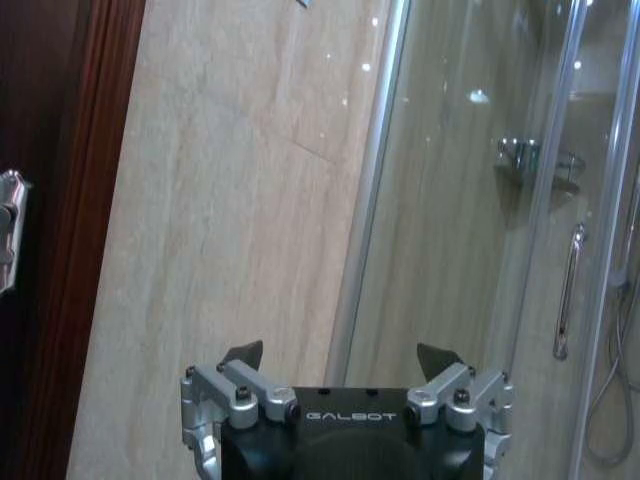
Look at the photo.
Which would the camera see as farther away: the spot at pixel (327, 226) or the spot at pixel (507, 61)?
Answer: spot at pixel (327, 226)
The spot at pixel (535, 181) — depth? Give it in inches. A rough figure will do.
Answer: 22
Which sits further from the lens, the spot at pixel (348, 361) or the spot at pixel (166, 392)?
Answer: spot at pixel (348, 361)
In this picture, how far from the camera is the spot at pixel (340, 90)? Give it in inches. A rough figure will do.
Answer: 30
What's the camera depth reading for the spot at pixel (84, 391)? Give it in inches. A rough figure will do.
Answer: 20
